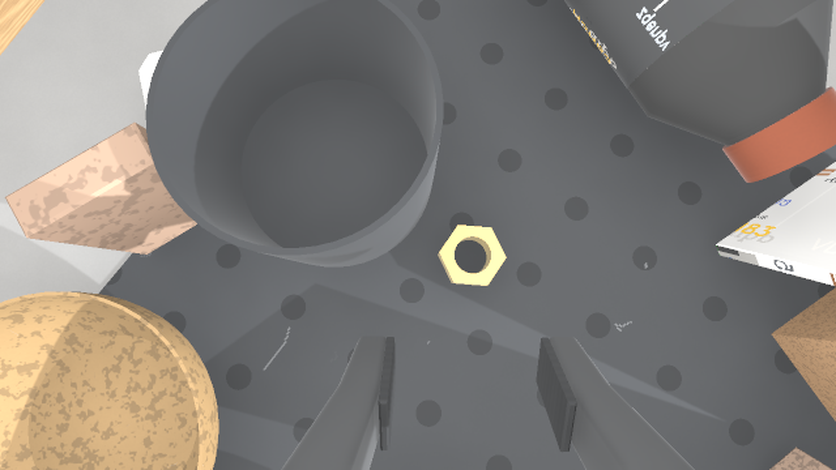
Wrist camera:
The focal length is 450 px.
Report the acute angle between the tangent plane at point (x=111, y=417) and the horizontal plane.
0°.
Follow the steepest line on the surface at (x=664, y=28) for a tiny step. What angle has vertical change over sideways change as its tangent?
59°.
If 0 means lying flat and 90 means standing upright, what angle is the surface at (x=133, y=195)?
90°.
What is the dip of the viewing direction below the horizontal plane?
83°.
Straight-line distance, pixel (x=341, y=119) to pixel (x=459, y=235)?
2 inches.
